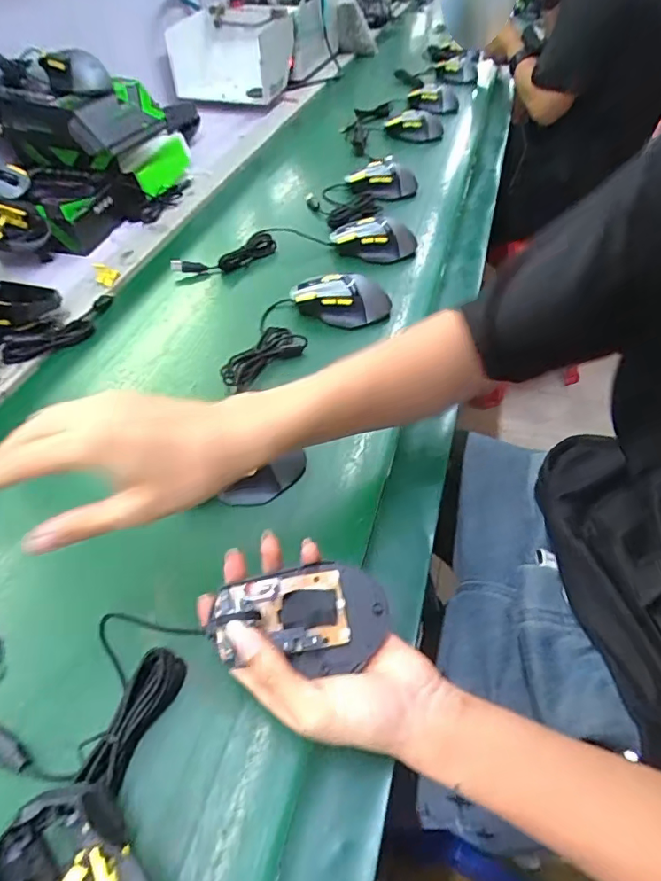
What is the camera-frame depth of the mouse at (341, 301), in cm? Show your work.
Edge pixels: (290, 298), (391, 302)
True size across the view ≈ 12.2 cm
Size in the image = √((391 − 290)² + (302 − 298)²) = 101 px
Focal length ≈ 510 px
Distance from the camera = focal length × true size / size in the image = 510 × 12.2 / 101 = 61.6 cm
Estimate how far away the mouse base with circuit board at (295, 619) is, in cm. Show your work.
Edge pixels: (206, 633), (388, 610)
True size across the view ≈ 11.2 cm
Size in the image = √((388 − 206)² + (633 − 610)²) = 183 px
Distance from the camera = focal length × true size / size in the image = 510 × 11.2 / 183 = 31.2 cm
